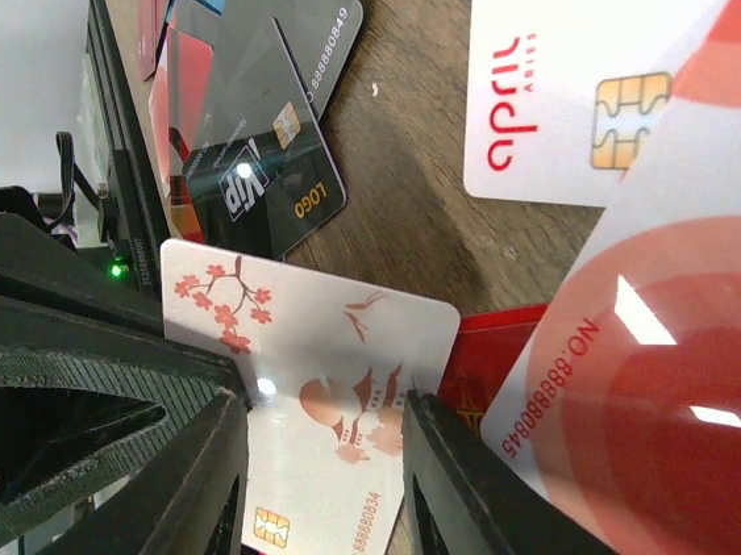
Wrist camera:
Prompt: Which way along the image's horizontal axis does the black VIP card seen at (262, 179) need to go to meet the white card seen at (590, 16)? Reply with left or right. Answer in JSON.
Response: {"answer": "right"}

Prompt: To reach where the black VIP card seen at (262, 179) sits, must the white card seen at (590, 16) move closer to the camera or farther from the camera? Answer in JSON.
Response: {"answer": "farther"}

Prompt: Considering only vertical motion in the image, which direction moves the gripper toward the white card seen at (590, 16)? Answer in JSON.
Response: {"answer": "up"}

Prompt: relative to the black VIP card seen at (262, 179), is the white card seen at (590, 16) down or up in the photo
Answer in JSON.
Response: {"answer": "up"}

